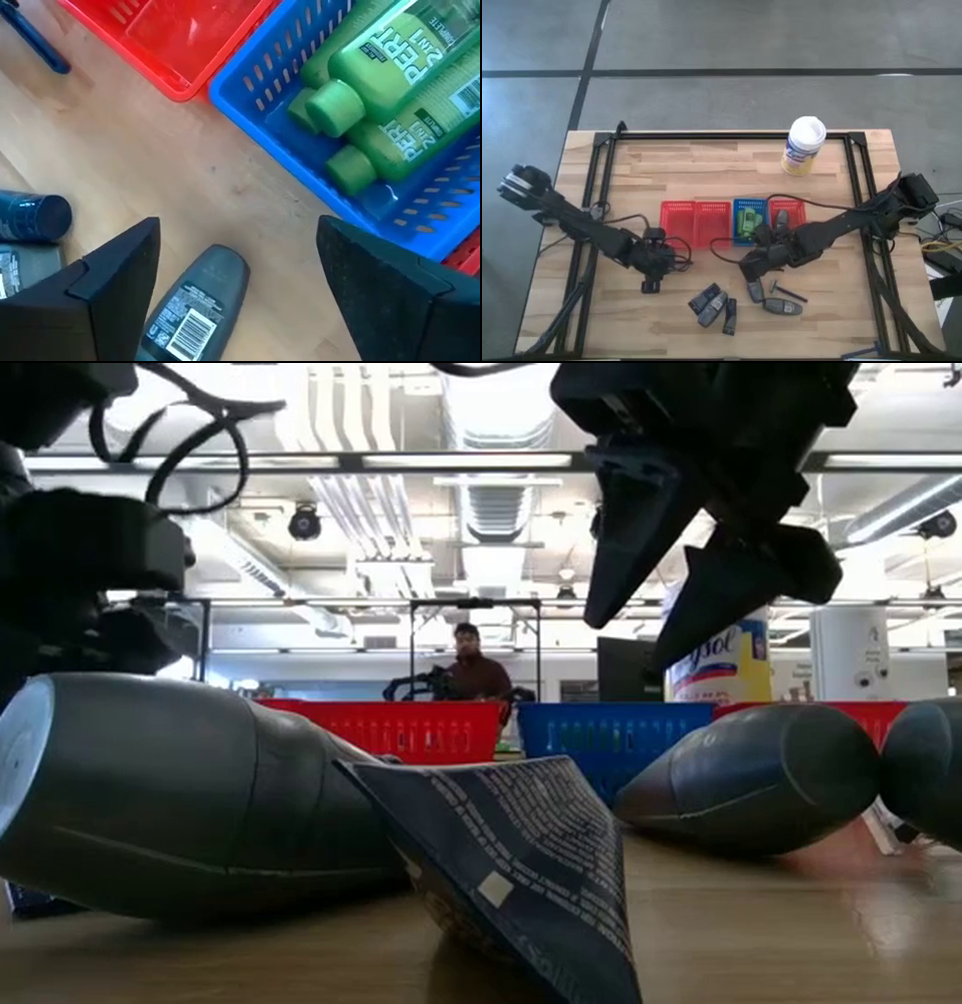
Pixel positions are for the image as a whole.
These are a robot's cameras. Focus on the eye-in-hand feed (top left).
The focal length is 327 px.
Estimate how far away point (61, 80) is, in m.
0.239
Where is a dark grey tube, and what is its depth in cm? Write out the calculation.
Location: (9, 216)
Edges: (13, 241), (18, 193)
Span in the image = √((18 - 13)² + (241 - 193)²) = 48 px
Physical span ≈ 3.1 cm
Distance = focal length · physical span / span in the image = 327 · 3.1 / 48 = 21.1 cm
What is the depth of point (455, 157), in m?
0.161
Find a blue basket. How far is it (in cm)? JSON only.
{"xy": [297, 131], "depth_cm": 18.6}
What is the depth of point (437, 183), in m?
0.156
